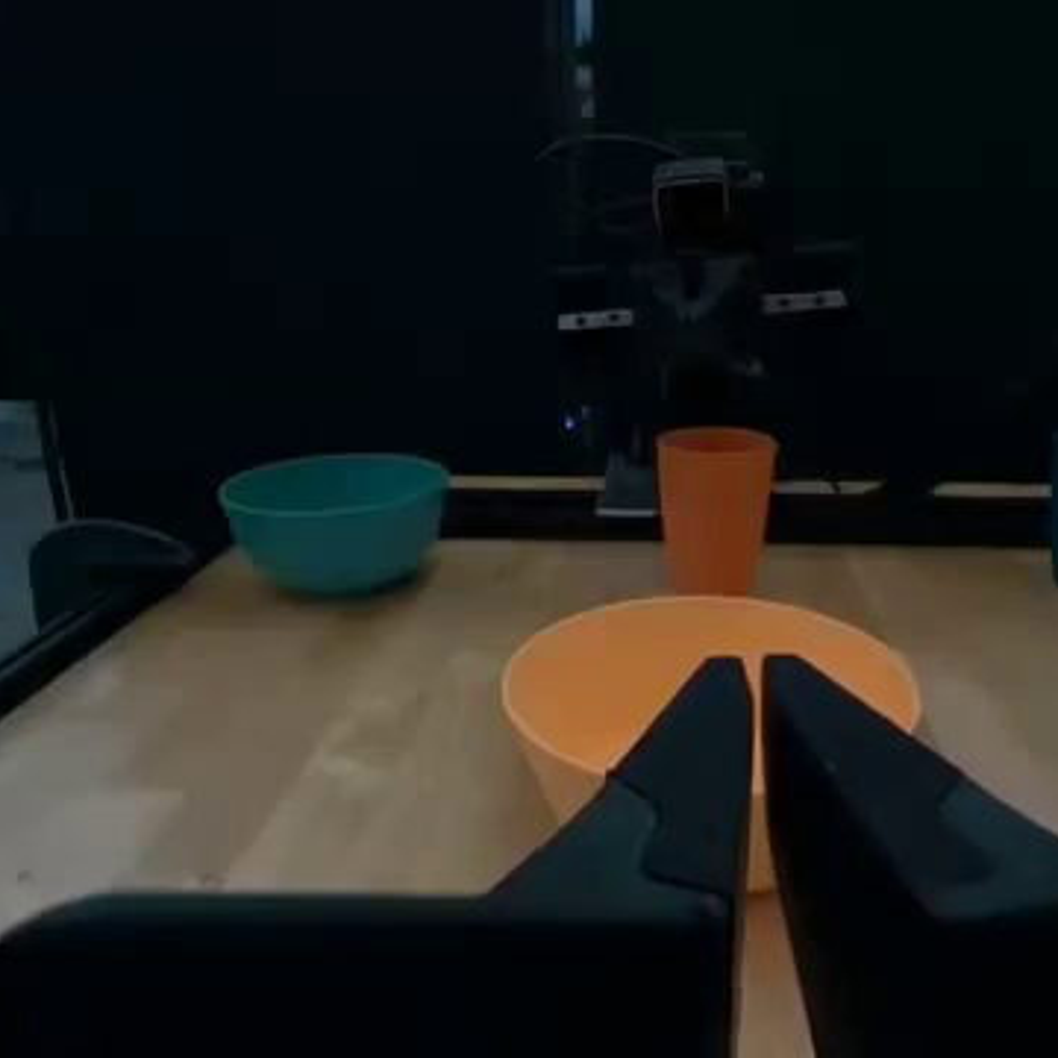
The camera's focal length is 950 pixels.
What is the camera-frame offset (left/right, up/down, forward/back) of the teal bowl at (336, 515) relative to the yellow-orange bowl at (603, 665)? Give it in cm. No need to be exact.

18 centimetres left, then 7 centimetres up, then 18 centimetres forward

Is the width of the teal bowl at (336, 515) smaller than 8 centimetres? (yes/no)

No

